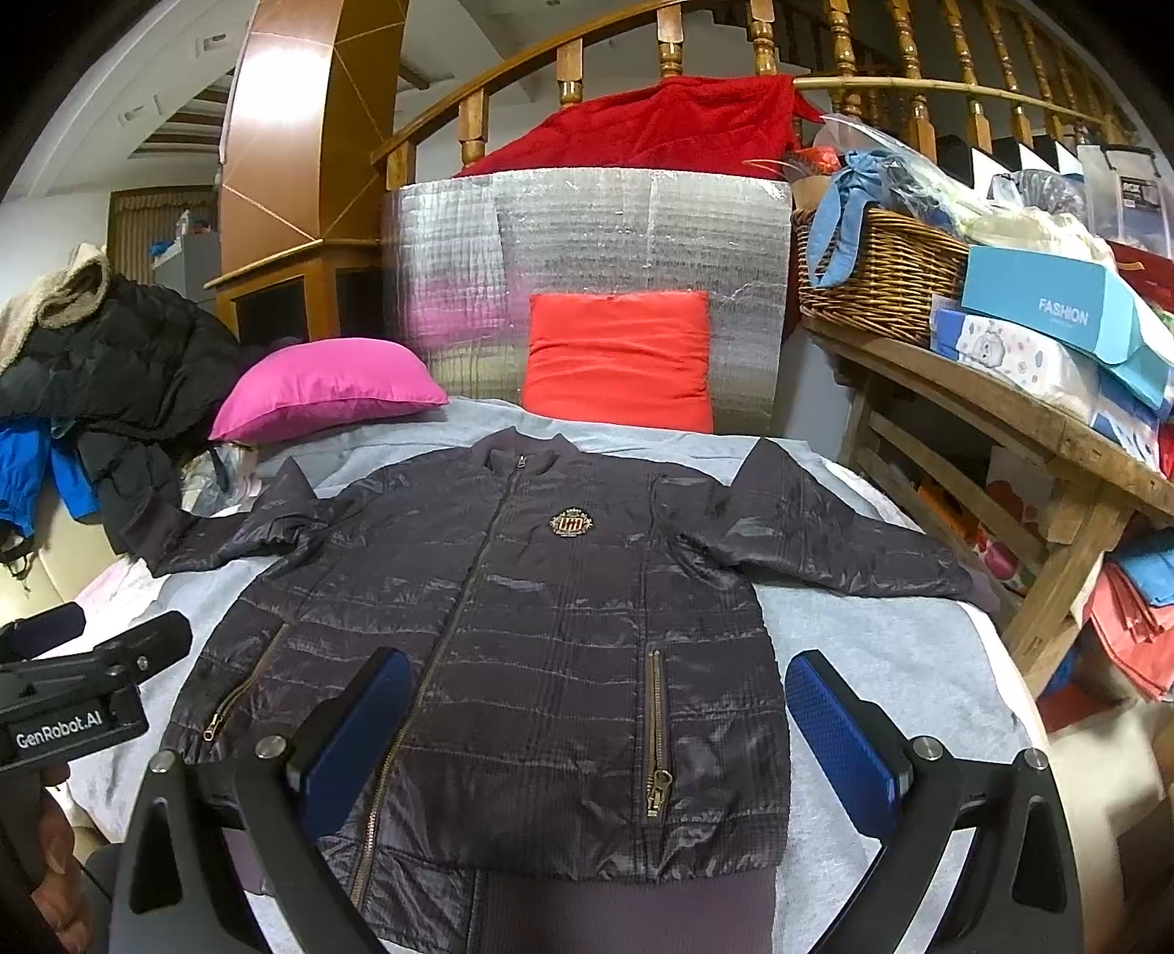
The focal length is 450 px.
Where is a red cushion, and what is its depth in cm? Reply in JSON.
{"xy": [609, 359], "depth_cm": 89.6}
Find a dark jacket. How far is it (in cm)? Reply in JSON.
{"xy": [596, 723], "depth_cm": 29.4}
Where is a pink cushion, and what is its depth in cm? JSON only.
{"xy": [303, 389], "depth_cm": 55.1}
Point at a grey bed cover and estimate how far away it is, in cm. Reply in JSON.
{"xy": [910, 654], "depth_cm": 33.9}
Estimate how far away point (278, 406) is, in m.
0.531
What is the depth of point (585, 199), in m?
0.847
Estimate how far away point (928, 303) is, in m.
0.528
